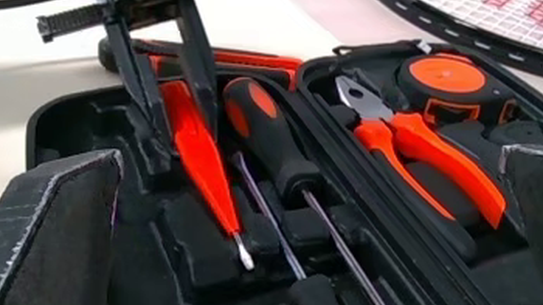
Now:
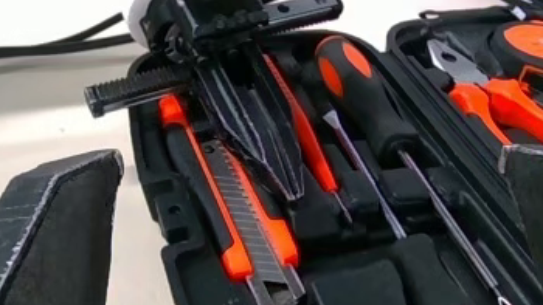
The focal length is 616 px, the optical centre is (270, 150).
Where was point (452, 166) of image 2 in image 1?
[354, 203]
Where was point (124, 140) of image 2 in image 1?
hidden
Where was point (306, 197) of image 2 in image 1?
[205, 242]
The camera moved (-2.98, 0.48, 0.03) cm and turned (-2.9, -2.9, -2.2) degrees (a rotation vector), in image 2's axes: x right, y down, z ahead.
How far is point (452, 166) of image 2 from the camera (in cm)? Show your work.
Match in image 1: (354, 203)
Lens distortion: small
Corrected for the turn = (354, 203) rotated by (2.9, 2.9, 2.2) degrees = (384, 176)
Parallax in x = 384 − 452 = -68 px
Pixels from centre = 384 − 270 = 114 px
Depth = (focal length × move right − pixels from centre × move ahead) / parallax = (616 × (-2.98) − 114 × 0.03) / (-68) = (-1835.68 − 3.42) / (-68) = -1839.1 / (-68) = 27.0 cm
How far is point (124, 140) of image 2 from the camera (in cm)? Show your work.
Match in image 1: hidden, so can't triangulate
Depth ≈ 30.6 cm
